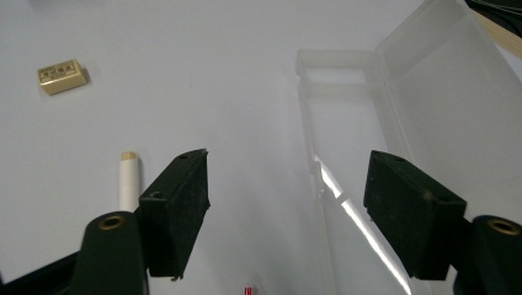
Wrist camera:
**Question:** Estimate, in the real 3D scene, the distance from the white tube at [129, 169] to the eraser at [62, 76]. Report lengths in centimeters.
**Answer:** 11.5cm.

